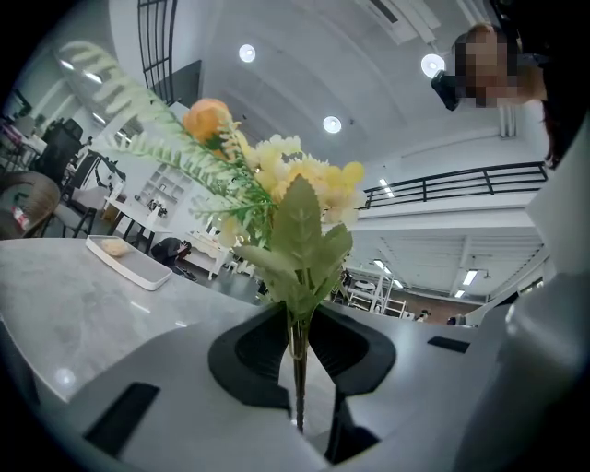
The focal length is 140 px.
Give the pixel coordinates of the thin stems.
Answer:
[297,369]

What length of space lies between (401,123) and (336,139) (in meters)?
2.069

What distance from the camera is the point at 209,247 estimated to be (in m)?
2.690

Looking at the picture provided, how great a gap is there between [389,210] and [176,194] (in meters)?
4.305

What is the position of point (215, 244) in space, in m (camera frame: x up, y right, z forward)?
(-0.224, -1.754, 2.750)

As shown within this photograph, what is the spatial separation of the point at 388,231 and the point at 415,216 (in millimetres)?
532

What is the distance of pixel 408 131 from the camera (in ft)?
8.426

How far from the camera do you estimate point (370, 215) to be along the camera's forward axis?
2.488 meters

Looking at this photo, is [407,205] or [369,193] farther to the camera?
[369,193]

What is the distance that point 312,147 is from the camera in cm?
472.8

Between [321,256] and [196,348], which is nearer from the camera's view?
[321,256]

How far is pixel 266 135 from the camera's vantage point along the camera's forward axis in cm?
489.6

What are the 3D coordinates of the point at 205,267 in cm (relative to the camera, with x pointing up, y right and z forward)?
(-76.8, -209.7, 281.4)

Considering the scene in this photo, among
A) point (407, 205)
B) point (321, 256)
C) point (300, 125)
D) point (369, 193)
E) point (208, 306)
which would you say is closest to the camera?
point (321, 256)

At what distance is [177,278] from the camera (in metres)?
0.453

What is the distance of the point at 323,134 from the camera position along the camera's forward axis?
161.14 inches

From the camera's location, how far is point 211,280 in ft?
8.699

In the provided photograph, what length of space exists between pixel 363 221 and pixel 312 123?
3766mm
